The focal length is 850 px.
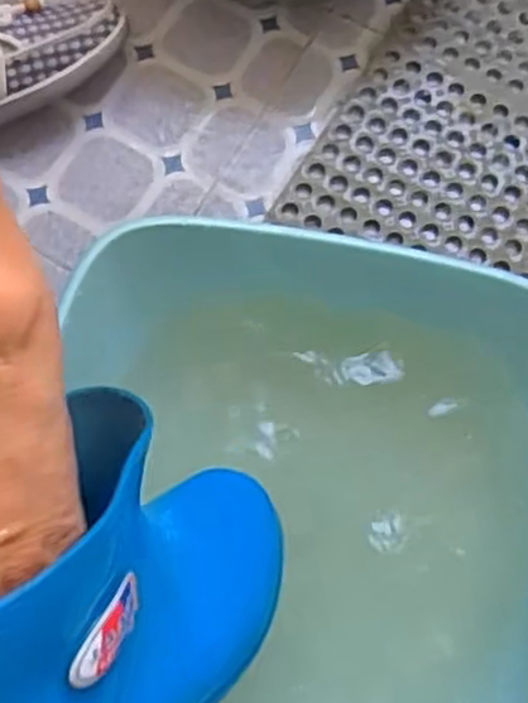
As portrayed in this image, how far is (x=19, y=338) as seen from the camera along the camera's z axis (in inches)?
10.15

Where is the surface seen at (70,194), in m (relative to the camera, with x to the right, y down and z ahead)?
(-0.149, -0.121, 0.651)

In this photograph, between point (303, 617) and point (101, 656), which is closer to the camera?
point (101, 656)

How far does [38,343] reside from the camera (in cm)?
26.6

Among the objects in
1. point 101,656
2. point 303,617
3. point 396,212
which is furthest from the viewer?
point 396,212

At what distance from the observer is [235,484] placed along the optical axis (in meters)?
0.491

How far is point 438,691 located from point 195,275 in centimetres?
28.0

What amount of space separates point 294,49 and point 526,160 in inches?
8.20

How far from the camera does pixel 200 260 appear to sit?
51.7cm

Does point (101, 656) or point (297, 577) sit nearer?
point (101, 656)

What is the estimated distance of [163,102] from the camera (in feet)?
2.225

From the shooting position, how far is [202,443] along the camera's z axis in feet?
1.756

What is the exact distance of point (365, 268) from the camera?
0.518 metres

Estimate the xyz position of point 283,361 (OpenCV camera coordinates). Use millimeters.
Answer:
(13, 5, 553)

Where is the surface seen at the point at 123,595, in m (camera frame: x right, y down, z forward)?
(-0.050, 0.086, 0.313)

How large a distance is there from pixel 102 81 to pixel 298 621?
1.423 ft

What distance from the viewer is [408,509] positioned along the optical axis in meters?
0.530

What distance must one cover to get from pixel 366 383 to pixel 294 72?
0.931 ft

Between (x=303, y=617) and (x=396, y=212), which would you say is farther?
(x=396, y=212)

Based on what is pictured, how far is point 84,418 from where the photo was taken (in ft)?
1.164

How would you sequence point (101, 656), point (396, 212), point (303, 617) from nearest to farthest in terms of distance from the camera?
point (101, 656) → point (303, 617) → point (396, 212)

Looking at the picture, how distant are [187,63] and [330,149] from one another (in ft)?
0.471

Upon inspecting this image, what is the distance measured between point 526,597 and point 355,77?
41.2cm
